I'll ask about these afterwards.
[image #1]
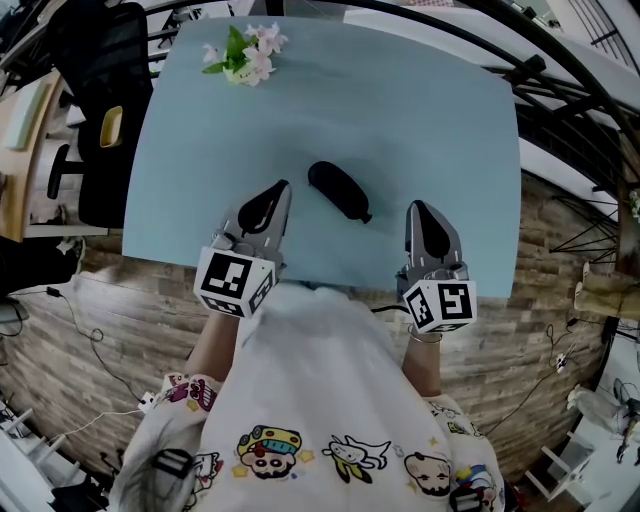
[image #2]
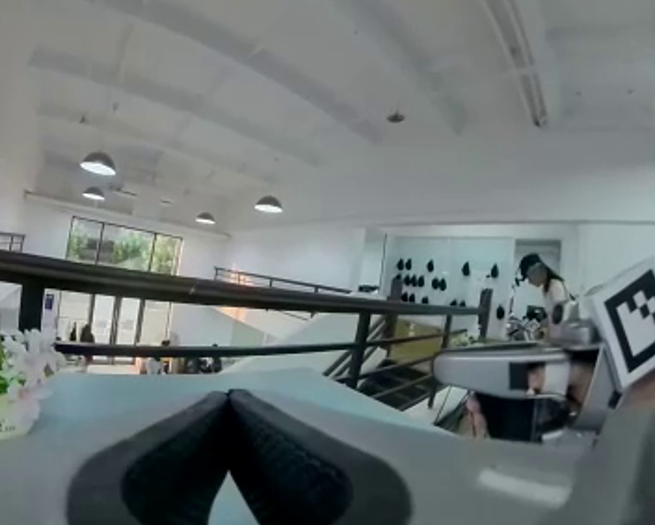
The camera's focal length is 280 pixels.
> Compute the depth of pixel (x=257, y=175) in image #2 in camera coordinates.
approx. 6.32 metres
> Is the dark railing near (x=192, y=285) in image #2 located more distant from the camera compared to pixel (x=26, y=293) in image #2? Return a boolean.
true
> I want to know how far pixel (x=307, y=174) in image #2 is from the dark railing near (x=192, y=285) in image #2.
approx. 5.94 metres
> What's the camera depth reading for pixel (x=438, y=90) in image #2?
approx. 3.57 metres
